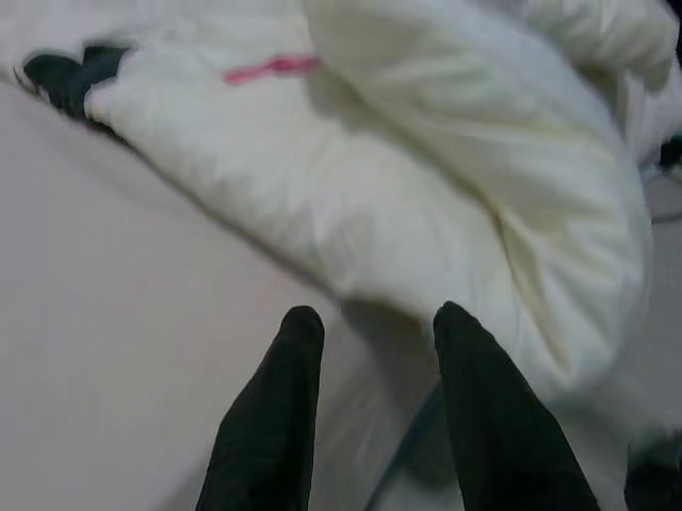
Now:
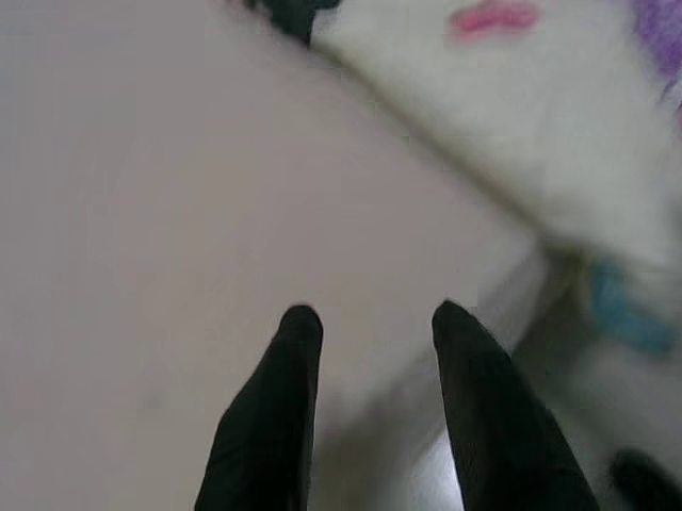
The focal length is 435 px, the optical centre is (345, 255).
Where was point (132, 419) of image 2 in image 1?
out of view
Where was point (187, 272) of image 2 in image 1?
out of view
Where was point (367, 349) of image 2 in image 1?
[114, 458]
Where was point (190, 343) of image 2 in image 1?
out of view
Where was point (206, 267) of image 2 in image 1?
out of view
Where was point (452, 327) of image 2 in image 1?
on the gripper
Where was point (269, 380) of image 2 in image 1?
on the gripper
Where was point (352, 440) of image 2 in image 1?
out of view
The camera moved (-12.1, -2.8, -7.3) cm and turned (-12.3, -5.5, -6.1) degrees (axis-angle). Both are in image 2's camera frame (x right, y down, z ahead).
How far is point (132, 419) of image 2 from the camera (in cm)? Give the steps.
Same point in image 1: out of view, so can't triangulate
Depth ≈ 32.6 cm
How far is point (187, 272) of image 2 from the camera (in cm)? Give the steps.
Same point in image 1: out of view, so can't triangulate
Depth ≈ 37.8 cm
